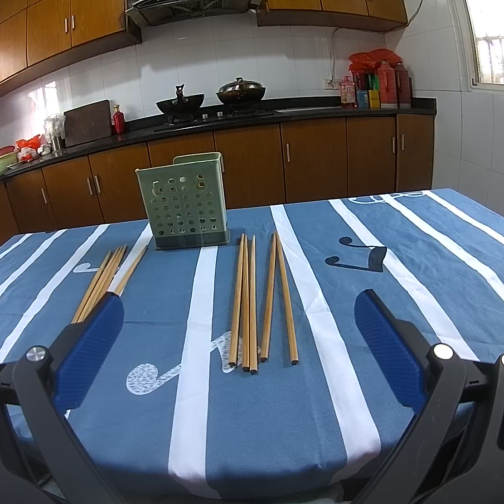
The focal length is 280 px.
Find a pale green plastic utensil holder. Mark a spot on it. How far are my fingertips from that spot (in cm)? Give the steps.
Where the fingertips would meet: at (242, 294), depth ≈ 12.9 cm
Pale green plastic utensil holder: at (182, 194), depth ≈ 41.8 cm
Forward = object depth - fingertip depth = 41.8 - 12.9 = 28.9 cm
Right of the fingertips ≈ -9.0 cm
Down from the fingertips ≈ -7.1 cm
Straight-line distance = sqrt(forward^2 + right^2 + down^2) = sqrt(28.9^2 + (-9.0)^2 + (-7.1)^2) = 31.1 cm
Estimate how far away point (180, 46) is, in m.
1.734
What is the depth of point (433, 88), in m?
1.445
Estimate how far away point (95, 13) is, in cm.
125.6
